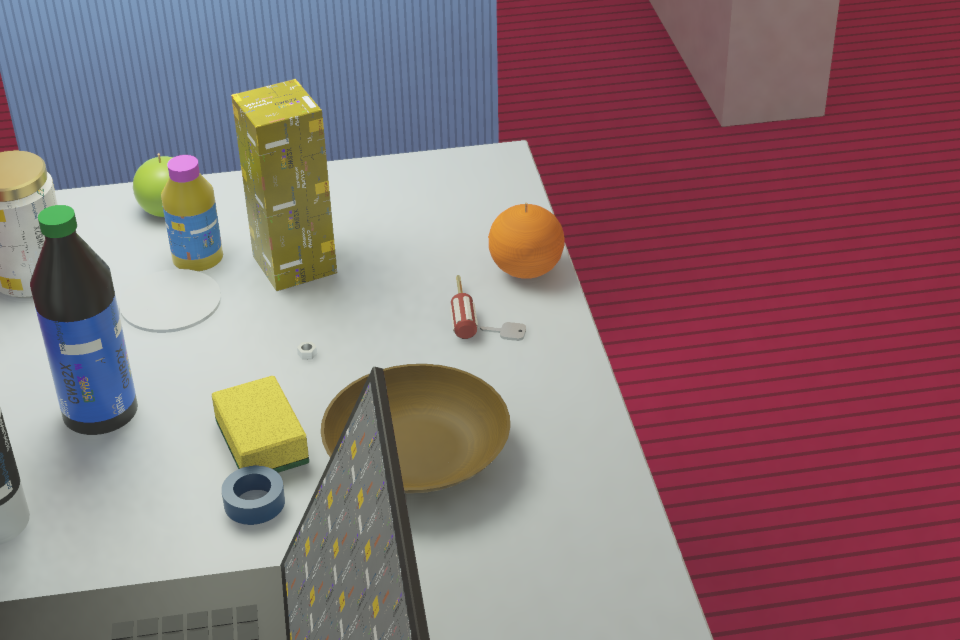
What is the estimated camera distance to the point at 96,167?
1.982m

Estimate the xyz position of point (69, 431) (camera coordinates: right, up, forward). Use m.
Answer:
(-0.368, -0.100, 1.392)

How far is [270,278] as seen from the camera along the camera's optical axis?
5.109 feet

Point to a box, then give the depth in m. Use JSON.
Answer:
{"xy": [285, 183], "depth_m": 1.484}

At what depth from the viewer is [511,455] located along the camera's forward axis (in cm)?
135.5

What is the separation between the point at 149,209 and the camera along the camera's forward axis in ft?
5.370

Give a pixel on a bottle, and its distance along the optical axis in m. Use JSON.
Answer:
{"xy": [81, 328], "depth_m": 1.316}

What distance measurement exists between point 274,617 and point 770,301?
59.41 inches

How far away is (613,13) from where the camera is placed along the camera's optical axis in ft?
11.043

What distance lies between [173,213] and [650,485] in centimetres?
55.7

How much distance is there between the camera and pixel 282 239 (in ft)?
4.984

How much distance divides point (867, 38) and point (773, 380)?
45.70 inches

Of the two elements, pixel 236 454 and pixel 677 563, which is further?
pixel 236 454

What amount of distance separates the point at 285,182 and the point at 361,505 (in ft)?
1.597

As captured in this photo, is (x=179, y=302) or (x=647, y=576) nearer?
(x=647, y=576)

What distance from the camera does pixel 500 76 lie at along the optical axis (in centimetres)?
315.6

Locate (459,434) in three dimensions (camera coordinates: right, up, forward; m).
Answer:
(-0.018, -0.101, 1.372)

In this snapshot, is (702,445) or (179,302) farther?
(702,445)

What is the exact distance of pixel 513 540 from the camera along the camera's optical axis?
1.275m
